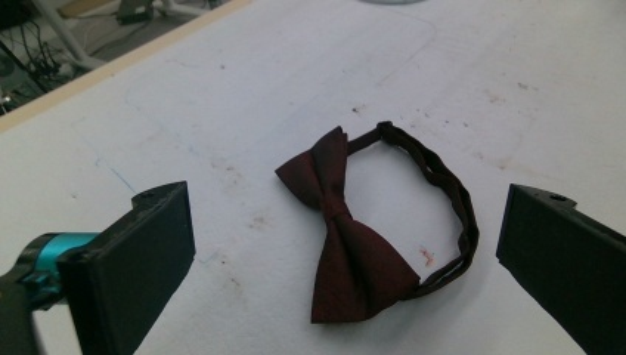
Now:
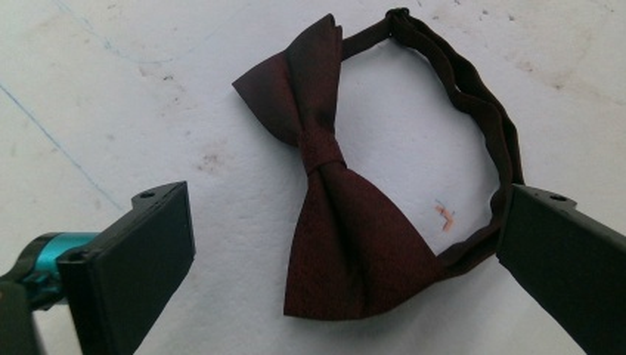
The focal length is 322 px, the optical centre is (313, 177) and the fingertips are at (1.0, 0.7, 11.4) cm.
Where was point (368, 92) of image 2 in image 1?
[368, 175]
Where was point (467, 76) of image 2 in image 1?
[434, 161]
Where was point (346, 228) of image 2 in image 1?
[353, 256]
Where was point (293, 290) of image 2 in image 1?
[317, 303]
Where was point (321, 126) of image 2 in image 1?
[335, 193]
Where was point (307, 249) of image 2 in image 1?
[327, 272]
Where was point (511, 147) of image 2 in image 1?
[466, 204]
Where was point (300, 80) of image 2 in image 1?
[320, 166]
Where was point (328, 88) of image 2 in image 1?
[339, 169]
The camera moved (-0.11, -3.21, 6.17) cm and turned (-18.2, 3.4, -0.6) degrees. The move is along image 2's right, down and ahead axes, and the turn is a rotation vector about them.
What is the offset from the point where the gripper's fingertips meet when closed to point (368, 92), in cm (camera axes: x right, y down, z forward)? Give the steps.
Same point in image 1: (368, 175)
Lens distortion: small
With the camera's turn undone = (368, 175) rotated by (18.2, -3.4, 0.6) degrees = (351, 70)
Parallax in y = 70 - 92 = -22 px
Pixels from centre = 70 - 177 = -107 px
Depth = (focal length * move down - pixels from centre * move ahead) / parallax = (322 * (-3.21) - (-107) * 6.17) / (-22) = (-1033.62 - (-660.19)) / (-22) = -373.43 / (-22) = 17.0 cm
Right of the camera = (x - centre x) * depth / focal length = (368 - 313) * 17.0 / 322 = 2.9 cm
Down from the camera = (y - centre y) * depth / focal length = (92 - 177) * 17.0 / 322 = -4.5 cm
From the fingertips = (right, down, depth) - fingertips = (2.9, -4.5, 17.0) - (1.0, 0.7, 11.4) = (1.9, -5.2, 5.6) cm
Would closing now pinch that exact spot? no
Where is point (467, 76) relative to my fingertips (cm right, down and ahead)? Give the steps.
Same point in image 1: (434, 161)
Lens distortion: small
With the camera's turn undone = (434, 161) rotated by (18.2, -3.4, 0.6) degrees = (421, 56)
Parallax in x = 421 - 467 = -46 px
Pixels from centre = 421 - 313 = 108 px
Depth = (focal length * move right - pixels from centre * move ahead) / parallax = (322 * (-0.11) - 108 * 6.17) / (-46) = (-35.42 - 666.36) / (-46) = -701.78 / (-46) = 15.3 cm
Right of the camera = (x - centre x) * depth / focal length = (467 - 313) * 15.3 / 322 = 7.3 cm
Down from the camera = (y - centre y) * depth / focal length = (76 - 177) * 15.3 / 322 = -4.8 cm
From the fingertips = (right, down, depth) - fingertips = (7.3, -4.8, 15.3) - (1.0, 0.7, 11.4) = (6.3, -5.5, 3.9) cm
Would closing now pinch that exact spot? no
